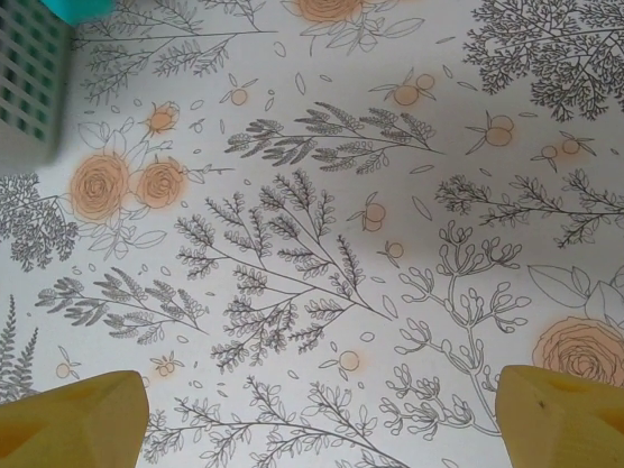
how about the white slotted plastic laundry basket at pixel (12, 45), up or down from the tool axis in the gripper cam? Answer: Go up.
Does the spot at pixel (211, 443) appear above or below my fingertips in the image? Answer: In the image, the spot at pixel (211, 443) is below the fingertips.
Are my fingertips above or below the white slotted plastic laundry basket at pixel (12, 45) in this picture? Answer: In the picture, the fingertips are below the white slotted plastic laundry basket at pixel (12, 45).
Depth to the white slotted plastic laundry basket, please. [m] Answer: That's 0.234 m.
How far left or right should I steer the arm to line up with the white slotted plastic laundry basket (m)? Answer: About 0.164 m to the left, I think.
